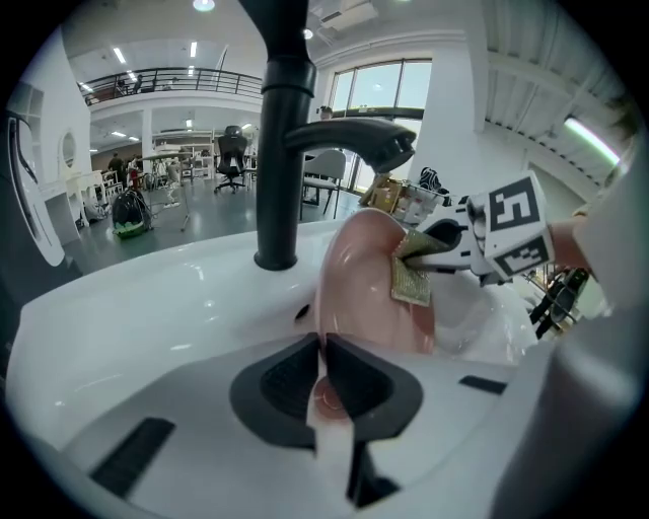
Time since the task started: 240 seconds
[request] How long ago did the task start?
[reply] 240 seconds
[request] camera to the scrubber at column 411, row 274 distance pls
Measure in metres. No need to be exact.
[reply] 0.2 metres
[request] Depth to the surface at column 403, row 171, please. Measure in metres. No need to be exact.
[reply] 3.2 metres
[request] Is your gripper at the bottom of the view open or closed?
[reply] It is closed on the edge of the pink dish.
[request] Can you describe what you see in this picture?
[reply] Over a white sink with a black faucet, a pink dish is held up while a second gripper presses a greenish sponge against it, with a large bright room behind.
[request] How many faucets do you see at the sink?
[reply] One
